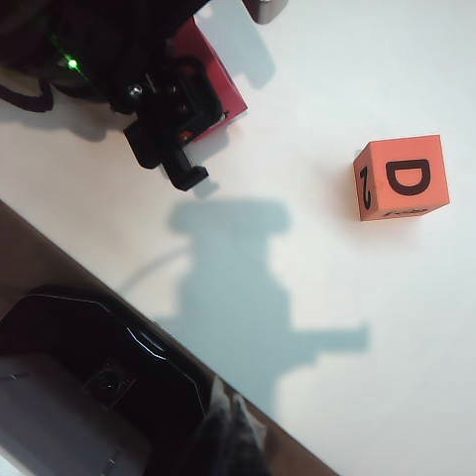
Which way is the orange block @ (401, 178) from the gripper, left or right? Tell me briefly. Looks like right.
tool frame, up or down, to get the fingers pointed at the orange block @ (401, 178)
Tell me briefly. Go down.
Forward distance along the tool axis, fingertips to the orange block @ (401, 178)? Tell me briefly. Something like 23 cm.
